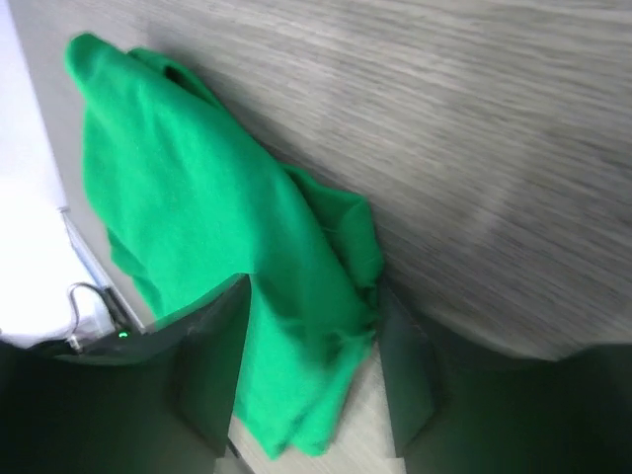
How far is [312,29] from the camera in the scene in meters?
0.126

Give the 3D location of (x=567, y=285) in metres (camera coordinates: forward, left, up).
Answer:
(0.094, -0.061, -0.012)

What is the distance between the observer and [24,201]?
0.630m

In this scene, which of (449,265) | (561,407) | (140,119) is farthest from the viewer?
(140,119)

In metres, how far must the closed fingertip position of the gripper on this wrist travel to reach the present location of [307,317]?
0.014

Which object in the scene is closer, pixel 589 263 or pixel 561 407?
pixel 561 407

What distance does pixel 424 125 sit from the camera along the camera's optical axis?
0.356ft

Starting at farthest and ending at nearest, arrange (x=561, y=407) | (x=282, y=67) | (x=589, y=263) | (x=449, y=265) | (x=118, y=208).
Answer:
1. (x=118, y=208)
2. (x=282, y=67)
3. (x=449, y=265)
4. (x=589, y=263)
5. (x=561, y=407)

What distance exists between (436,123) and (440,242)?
0.115 ft

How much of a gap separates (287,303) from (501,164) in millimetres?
92

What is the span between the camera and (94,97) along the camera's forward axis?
192mm

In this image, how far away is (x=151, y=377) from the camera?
64mm

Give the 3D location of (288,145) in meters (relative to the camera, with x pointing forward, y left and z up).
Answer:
(0.155, 0.011, 0.036)

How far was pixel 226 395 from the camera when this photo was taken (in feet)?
0.380

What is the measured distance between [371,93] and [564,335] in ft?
0.281

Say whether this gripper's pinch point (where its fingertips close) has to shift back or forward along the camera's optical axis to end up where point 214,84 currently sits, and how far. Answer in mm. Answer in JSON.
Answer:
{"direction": "forward", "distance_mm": 30}

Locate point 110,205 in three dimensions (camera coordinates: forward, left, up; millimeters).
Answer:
(250, 135, 20)

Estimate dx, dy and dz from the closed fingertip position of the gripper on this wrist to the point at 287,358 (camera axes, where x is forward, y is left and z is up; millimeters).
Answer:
(17, 10, -35)

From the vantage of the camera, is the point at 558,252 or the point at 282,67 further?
the point at 282,67

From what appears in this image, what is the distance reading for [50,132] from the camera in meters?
0.501

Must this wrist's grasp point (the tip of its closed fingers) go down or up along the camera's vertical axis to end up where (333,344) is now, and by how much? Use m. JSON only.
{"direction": "down", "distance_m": 0.024}

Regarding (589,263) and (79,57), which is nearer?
(589,263)

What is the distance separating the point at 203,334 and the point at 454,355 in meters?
0.056

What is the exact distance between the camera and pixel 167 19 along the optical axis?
190 mm

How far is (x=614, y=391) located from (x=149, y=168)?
20.3 cm

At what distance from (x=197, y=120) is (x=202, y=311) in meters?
0.087

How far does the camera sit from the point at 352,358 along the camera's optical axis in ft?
0.512
